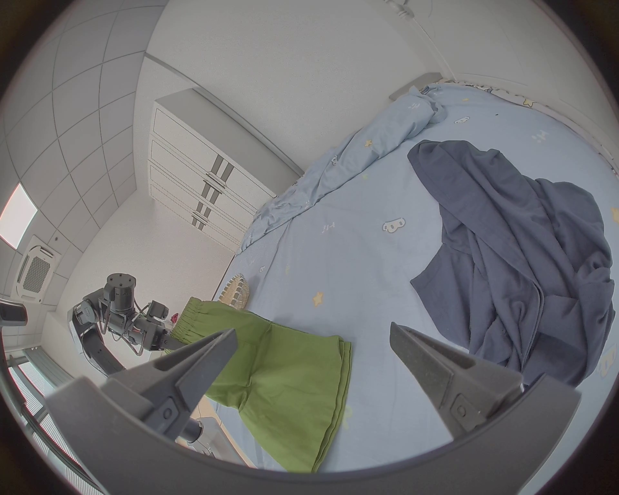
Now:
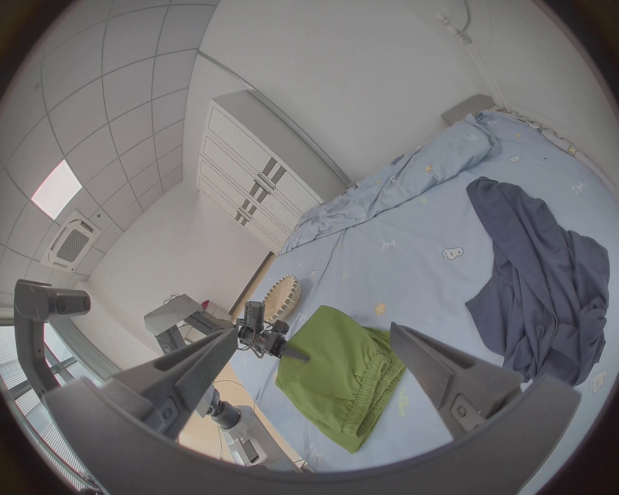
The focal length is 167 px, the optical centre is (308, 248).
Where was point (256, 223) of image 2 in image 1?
[213, 225]
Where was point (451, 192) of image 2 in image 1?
[392, 163]
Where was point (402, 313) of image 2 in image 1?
[342, 302]
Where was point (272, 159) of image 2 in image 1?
[218, 157]
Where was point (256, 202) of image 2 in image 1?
[210, 204]
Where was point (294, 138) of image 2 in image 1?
[242, 133]
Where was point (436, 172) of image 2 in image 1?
[375, 146]
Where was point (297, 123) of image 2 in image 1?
[244, 117]
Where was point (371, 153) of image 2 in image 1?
[321, 141]
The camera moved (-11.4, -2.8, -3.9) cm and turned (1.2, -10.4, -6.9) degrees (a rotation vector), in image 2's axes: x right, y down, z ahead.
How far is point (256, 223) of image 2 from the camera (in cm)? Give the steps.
Match in image 1: (213, 225)
Lens distortion: too large to triangulate
Depth by eye ~ 236.7 cm
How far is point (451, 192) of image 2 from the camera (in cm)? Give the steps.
Match in image 1: (392, 163)
Lens distortion: too large to triangulate
Depth by eye ~ 44.8 cm
